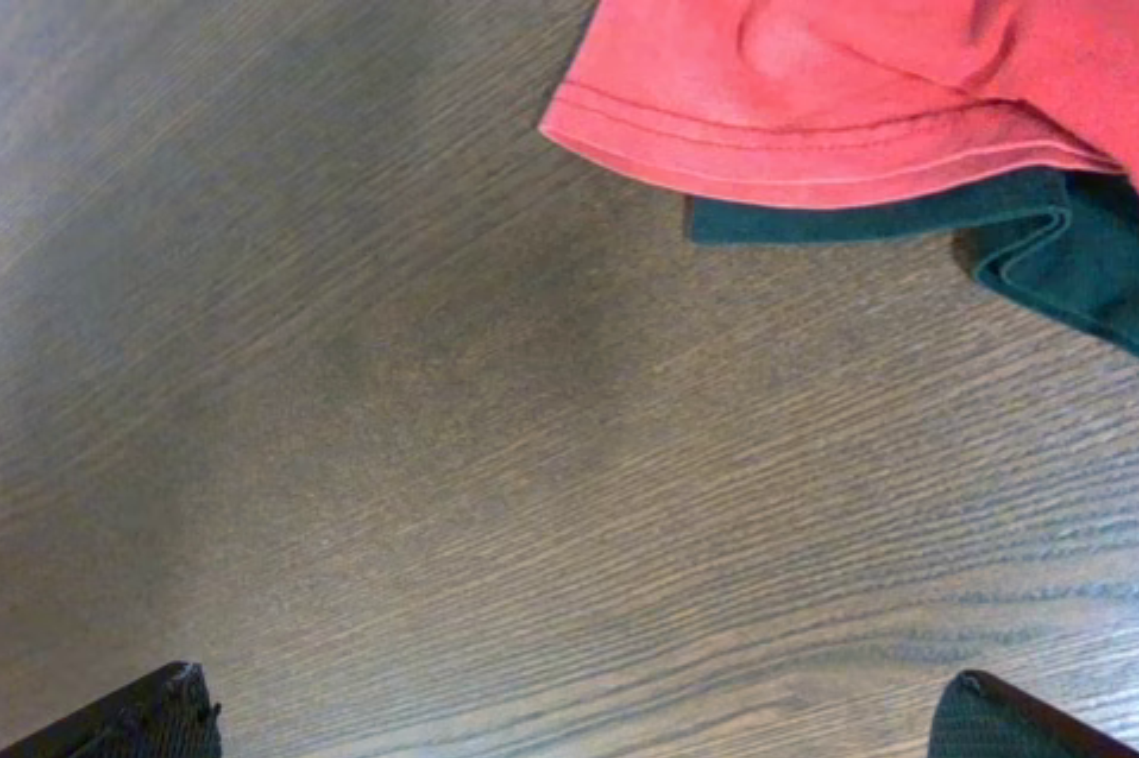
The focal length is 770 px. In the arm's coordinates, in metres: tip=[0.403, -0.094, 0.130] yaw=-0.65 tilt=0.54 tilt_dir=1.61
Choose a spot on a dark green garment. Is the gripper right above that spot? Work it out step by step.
Dark green garment: pixel (1080, 257)
Where the gripper would land: (746, 537)
Error right in the image ≈ 0.082 m
Error up in the image ≈ 0.076 m
Image right, in the arm's axes = (cos(yaw), sin(yaw)) = (cos(-0.65), sin(-0.65)) = (0.796, -0.605)
Image up, in the arm's axes = (-sin(yaw), cos(yaw)) = (0.605, 0.796)
Move = error right × image right + error up × image up = 0.082 × (0.796, -0.605) + 0.076 × (0.605, 0.796) = (0.111, 0.011) m
New position = tip + move = (0.403, -0.094) + (0.111, 0.011) = (0.514, -0.083) m
Distance to move = √(0.111² + 0.011²) = 0.112 m
Lined up (within 0.02 m)? 0.112 ≥ 0.02, so no
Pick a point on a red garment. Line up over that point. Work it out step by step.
Red garment: pixel (773, 103)
Where the gripper would land: (746, 537)
Error right in the image ≈ 0.007 m
Error up in the image ≈ 0.122 m
Image right, in the arm's axes = (cos(yaw), sin(yaw)) = (cos(-0.65), sin(-0.65)) = (0.796, -0.605)
Image up, in the arm's axes = (-sin(yaw), cos(yaw)) = (0.605, 0.796)
Move = error right × image right + error up × image up = 0.007 × (0.796, -0.605) + 0.122 × (0.605, 0.796) = (0.079, 0.093) m
New position = tip + move = (0.403, -0.094) + (0.079, 0.093) = (0.482, -0.001) m
Distance to move = √(0.079² + 0.093²) = 0.122 m
Lined up before the move (within 0.02 m)? 0.122 ≥ 0.02, so no
